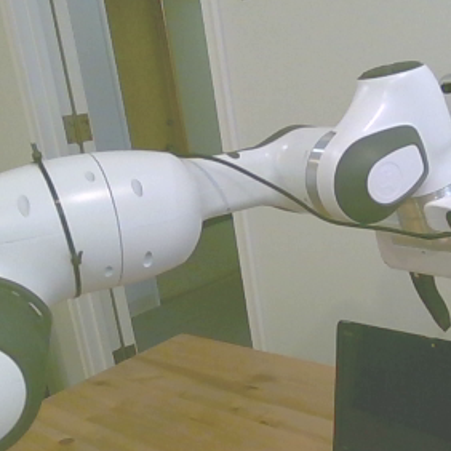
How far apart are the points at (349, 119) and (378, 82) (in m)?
0.04
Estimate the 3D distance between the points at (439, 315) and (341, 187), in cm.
29.1
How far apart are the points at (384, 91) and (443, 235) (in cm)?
17.7
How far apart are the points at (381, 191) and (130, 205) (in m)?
0.25
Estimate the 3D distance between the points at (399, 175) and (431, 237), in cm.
12.5
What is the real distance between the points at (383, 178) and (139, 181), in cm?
23.6
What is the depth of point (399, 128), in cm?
60.6
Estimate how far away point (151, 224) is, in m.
0.48
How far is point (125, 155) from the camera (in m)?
0.49
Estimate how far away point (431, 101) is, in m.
0.63
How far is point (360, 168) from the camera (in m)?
0.59
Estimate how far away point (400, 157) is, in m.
0.60
